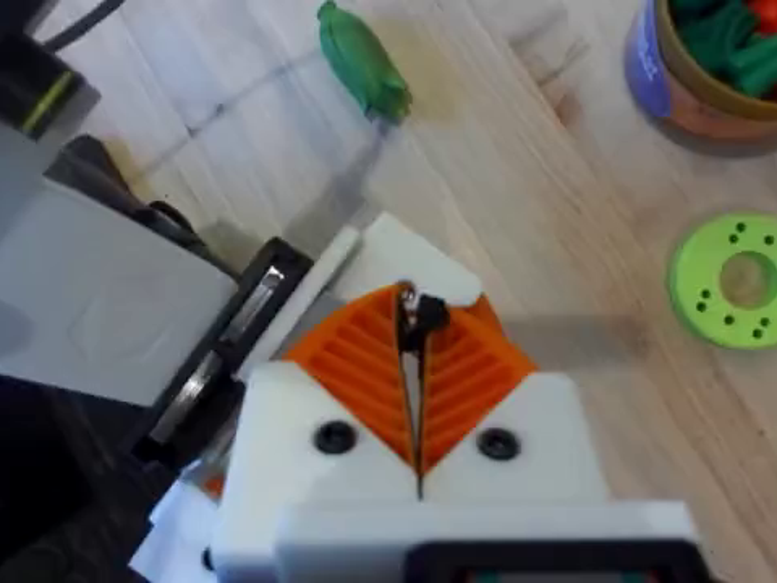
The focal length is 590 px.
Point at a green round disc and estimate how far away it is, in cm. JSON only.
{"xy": [756, 237], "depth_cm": 37.8}
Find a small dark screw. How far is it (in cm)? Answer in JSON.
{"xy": [335, 434], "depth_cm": 13.8}
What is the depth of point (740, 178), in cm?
40.0
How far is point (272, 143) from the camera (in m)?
0.43
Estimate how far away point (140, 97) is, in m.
0.44
